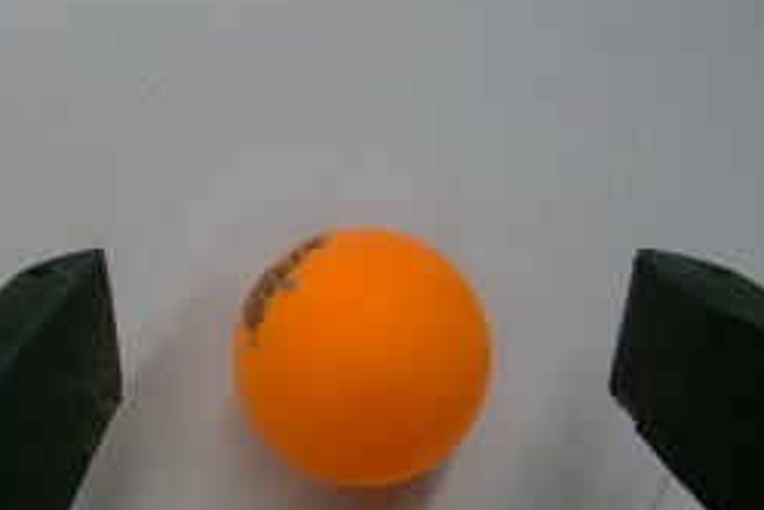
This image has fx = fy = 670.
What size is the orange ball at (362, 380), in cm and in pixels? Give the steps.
True size ≈ 3.8 cm
Edges: (362, 228), (362, 486)
Size in pixels = 486 − 228 = 258 px
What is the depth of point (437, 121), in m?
0.154
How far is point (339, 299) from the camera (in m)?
0.090
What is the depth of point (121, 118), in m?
0.139
